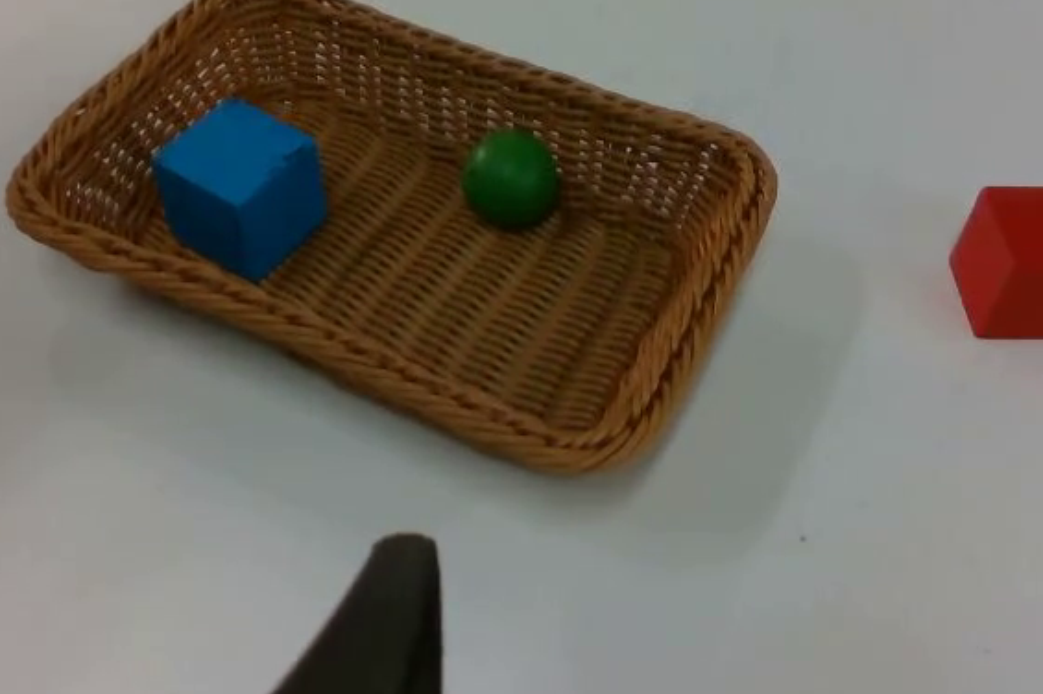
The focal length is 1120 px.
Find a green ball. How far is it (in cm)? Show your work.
Pixel: (512, 176)
Opposite edges: (510, 130), (510, 227)
Span in pixels = 227 - 130 = 97 px
True span ≈ 4.5 cm
Depth = focal length × true span / span in pixels = 1120 × 4.5 / 97 = 52.0 cm
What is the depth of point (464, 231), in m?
0.527
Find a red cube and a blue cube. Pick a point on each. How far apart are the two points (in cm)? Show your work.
Red cube: pixel (1016, 253), depth ≈ 47.2 cm
Blue cube: pixel (240, 189), depth ≈ 46.7 cm
Offset in the image plane ≈ 32.3 cm
Depth offset = 47.2 - 46.7 = 0.5 cm
Straight-line distance = √(offset in the image plane² + depth offset²) = √(32.3² + 0.5²) = 32.3 cm
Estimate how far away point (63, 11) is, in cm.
65.1
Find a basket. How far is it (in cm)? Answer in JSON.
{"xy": [549, 342], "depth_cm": 48.2}
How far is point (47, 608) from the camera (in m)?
0.409
